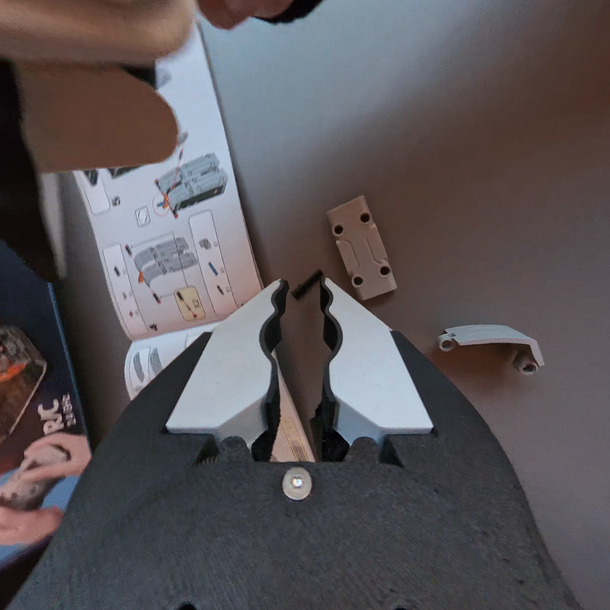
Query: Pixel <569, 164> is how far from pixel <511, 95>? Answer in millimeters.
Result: 44 millimeters
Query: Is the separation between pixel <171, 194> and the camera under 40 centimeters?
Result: Yes
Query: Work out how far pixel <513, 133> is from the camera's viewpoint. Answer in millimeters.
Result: 128 millimeters
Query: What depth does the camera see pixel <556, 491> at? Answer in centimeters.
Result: 15.4 centimeters
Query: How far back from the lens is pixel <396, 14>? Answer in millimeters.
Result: 130 millimeters
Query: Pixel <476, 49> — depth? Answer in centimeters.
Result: 12.5 centimeters
